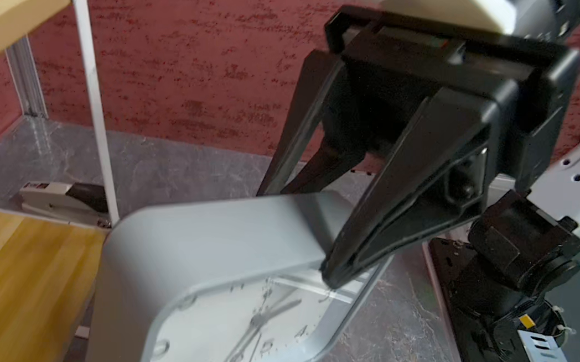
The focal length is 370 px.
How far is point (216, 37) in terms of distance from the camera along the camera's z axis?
65.5cm

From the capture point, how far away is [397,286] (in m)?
0.528

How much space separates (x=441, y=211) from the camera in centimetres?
18.1

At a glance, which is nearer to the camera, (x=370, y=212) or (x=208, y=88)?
(x=370, y=212)

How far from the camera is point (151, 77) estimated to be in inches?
27.15

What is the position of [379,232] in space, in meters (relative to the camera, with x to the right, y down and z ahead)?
(0.035, 0.021, 0.166)

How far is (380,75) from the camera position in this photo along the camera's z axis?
179mm

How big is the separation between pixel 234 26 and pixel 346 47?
50.7 cm

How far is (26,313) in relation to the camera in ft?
0.685

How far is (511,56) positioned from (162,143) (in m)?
0.597

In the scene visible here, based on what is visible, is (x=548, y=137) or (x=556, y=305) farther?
(x=556, y=305)

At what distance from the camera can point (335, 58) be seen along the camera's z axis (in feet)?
0.615

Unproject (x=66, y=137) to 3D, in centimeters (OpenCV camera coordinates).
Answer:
(-40.9, -7.8, 62.4)

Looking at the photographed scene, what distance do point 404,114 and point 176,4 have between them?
55.6 centimetres

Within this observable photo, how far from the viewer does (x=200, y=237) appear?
13.4 cm

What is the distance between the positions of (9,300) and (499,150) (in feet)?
0.924

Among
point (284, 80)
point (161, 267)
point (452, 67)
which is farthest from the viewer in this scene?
point (284, 80)

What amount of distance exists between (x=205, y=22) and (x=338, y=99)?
20.55 inches

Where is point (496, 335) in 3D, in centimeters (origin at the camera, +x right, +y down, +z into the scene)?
(22.9, 17.0, 47.5)

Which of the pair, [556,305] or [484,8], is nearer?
[484,8]

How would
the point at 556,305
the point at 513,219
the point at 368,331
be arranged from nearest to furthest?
1. the point at 513,219
2. the point at 368,331
3. the point at 556,305

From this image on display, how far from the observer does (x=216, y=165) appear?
65.0cm

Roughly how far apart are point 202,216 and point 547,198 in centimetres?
39.0
